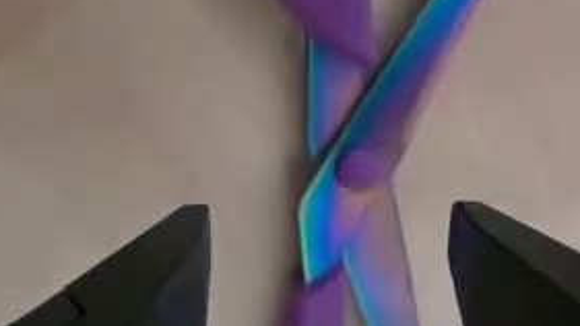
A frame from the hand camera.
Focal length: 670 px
The distance from the camera to the purple scissors at [337, 100] is 14.2 centimeters.
The distance from the camera to point [391, 131] is 14.6 centimeters.
The distance from the camera to point [444, 213] is 16.2 centimeters.
The distance from the camera to point [91, 102] is 13.3 centimeters.
The distance from the camera to point [302, 203] is 14.8 centimeters.
The distance from the camera to point [174, 287] is 8.4 centimeters.
From point [219, 192] to the purple scissors at [337, 100] it is 3.2 centimeters.
